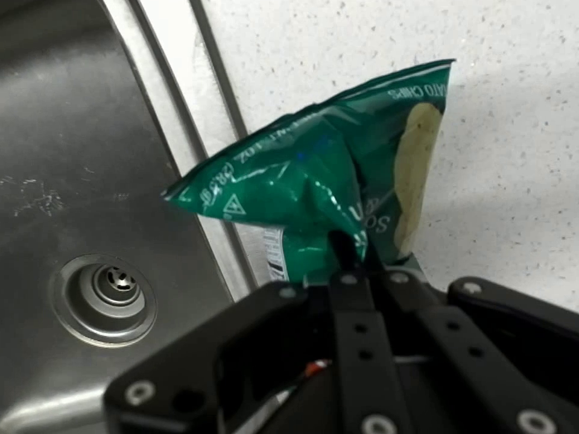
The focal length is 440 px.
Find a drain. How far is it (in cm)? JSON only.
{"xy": [102, 297], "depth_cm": 51.4}
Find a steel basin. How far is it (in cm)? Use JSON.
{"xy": [27, 170], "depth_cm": 42.3}
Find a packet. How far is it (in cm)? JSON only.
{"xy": [325, 173], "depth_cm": 13.4}
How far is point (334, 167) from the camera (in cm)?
13.5
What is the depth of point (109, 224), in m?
0.442
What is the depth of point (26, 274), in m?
0.468
